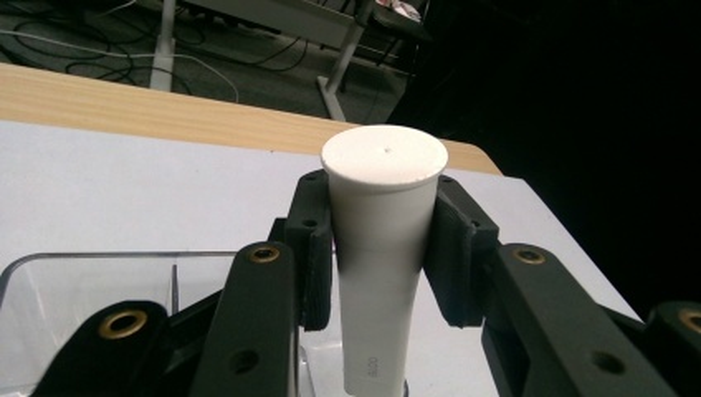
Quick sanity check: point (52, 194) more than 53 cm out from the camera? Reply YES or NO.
NO
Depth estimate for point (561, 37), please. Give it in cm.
96.9 cm.
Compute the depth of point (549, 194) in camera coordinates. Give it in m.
Close to 0.972 m.
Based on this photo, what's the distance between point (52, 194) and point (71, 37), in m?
Approximately 1.512 m.
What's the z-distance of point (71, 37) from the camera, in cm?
About 132.0 cm from the camera.
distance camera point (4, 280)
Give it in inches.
Roughly 3.8 in from the viewpoint.
